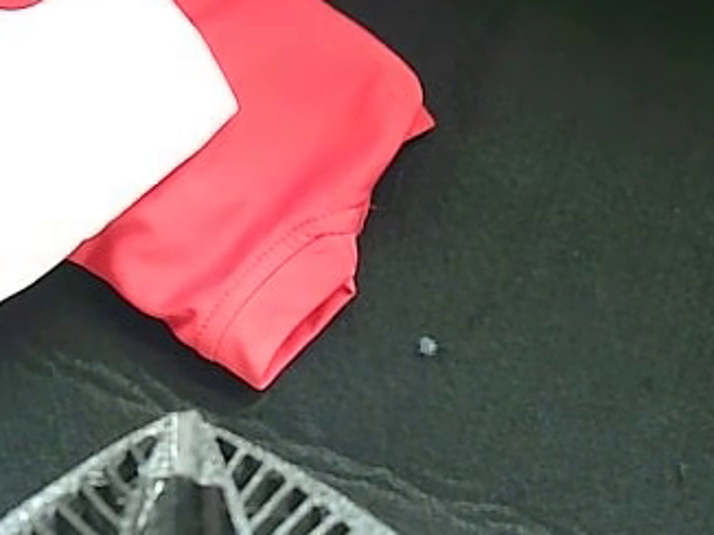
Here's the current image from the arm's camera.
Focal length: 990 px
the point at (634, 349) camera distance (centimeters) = 34.7
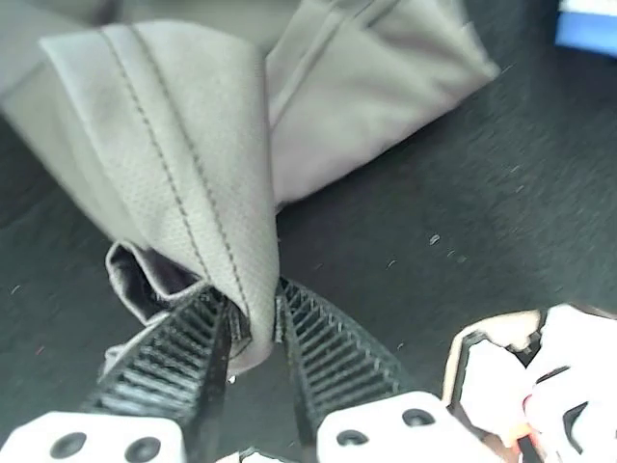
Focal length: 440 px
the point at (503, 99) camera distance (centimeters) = 21.4
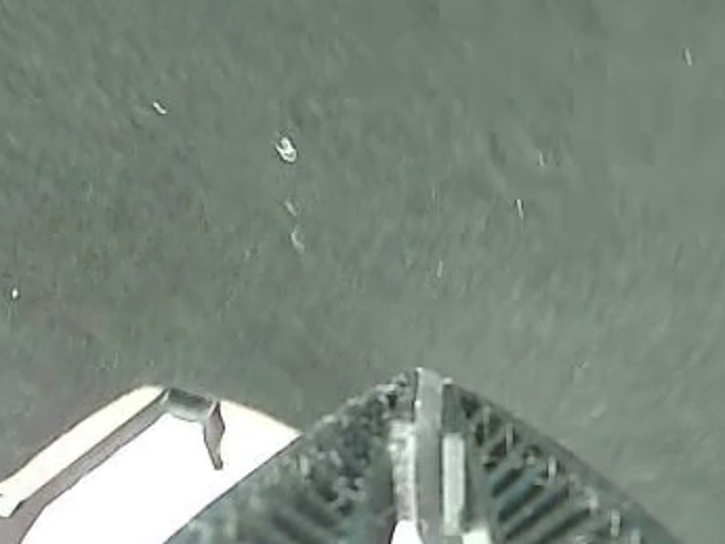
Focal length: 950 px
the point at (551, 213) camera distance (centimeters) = 21.6
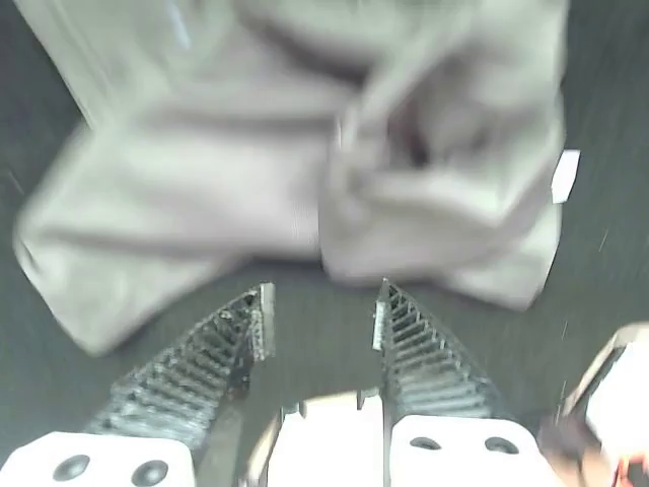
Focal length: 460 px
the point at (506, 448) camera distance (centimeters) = 7.8
